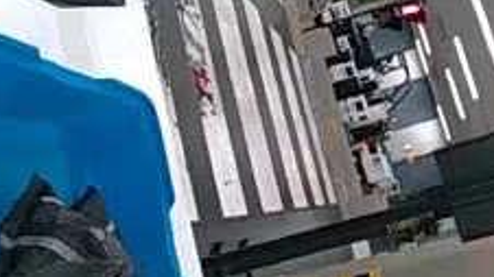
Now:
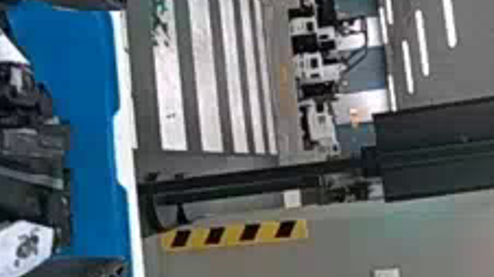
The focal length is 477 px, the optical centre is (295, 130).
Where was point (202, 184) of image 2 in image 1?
[266, 249]
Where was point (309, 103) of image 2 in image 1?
[361, 146]
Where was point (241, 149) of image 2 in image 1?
[301, 203]
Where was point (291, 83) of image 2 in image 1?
[340, 130]
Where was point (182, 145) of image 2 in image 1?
[242, 209]
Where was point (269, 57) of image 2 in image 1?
[315, 108]
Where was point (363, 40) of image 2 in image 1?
[405, 74]
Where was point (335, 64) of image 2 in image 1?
[380, 103]
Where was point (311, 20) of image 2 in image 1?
[349, 65]
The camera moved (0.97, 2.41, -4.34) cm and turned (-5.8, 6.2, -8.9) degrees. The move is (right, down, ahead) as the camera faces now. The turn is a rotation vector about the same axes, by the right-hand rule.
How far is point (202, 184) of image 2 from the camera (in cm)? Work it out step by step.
Match in image 1: (266, 249)
Lens distortion: small
With the camera's turn undone = (266, 249) rotated by (5.8, -6.2, 8.9) degrees = (201, 190)
Parallax in y = 190 - 184 = 6 px, too small to triangulate
Depth: about 176.3 cm
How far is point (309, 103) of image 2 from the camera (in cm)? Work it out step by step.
Match in image 1: (361, 146)
Lens distortion: small
With the camera's turn undone = (361, 146) rotated by (5.8, -6.2, 8.9) degrees = (310, 104)
Parallax in x = 310 - 309 = 1 px, too small to triangulate
Depth: about 795.0 cm
